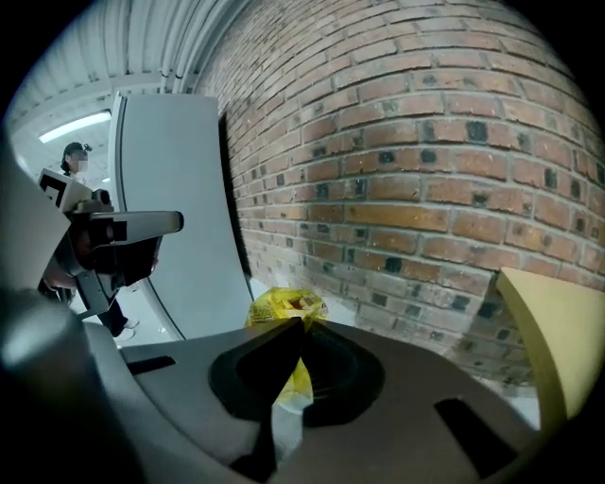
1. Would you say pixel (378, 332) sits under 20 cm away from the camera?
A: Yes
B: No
B
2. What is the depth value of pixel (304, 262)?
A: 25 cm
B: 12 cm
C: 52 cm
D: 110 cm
C
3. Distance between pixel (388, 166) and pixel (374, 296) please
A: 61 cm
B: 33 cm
B
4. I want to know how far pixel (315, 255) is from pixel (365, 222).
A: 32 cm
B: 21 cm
B
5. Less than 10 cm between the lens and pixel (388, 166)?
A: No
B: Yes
A
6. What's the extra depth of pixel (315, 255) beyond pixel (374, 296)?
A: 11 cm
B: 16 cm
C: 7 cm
A
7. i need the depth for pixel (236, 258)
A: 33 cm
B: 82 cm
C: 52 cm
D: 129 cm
B
